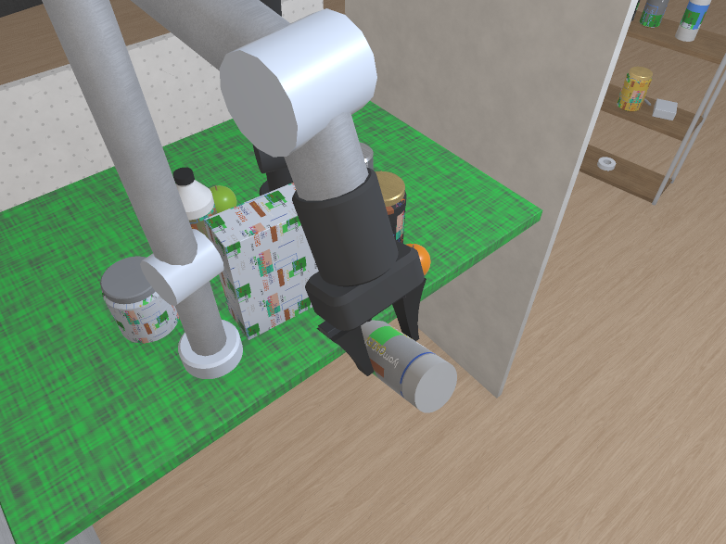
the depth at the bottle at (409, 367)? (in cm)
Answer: approx. 42.7 centimetres
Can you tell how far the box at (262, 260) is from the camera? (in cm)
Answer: approx. 75.9 centimetres
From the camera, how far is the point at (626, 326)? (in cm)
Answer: approx. 177.6 centimetres
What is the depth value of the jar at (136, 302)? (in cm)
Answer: approx. 78.2 centimetres
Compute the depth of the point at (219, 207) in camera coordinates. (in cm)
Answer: approx. 99.6 centimetres
